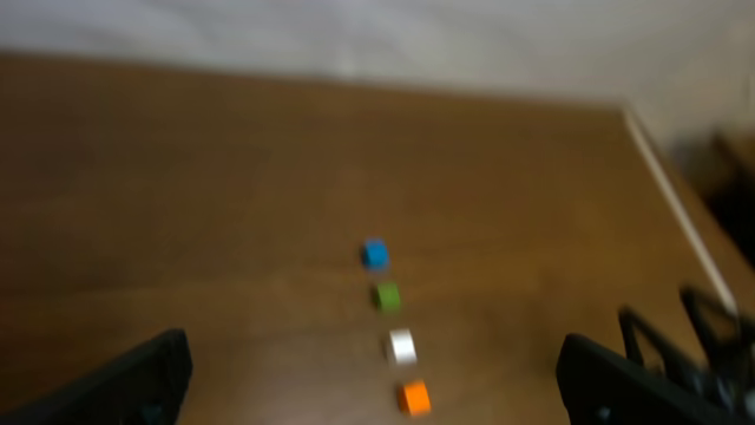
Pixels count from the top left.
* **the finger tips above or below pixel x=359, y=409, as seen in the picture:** Above
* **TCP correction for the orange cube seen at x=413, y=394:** Right 4 cm / down 31 cm
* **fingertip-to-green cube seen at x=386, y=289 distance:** 40 cm
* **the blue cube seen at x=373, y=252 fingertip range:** 42 cm
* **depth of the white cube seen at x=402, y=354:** 47 cm
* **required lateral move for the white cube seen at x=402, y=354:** Right
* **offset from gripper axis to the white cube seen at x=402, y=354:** Right 2 cm / down 29 cm
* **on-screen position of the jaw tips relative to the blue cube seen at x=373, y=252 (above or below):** Below
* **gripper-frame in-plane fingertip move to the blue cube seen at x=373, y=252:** Left 2 cm / down 20 cm
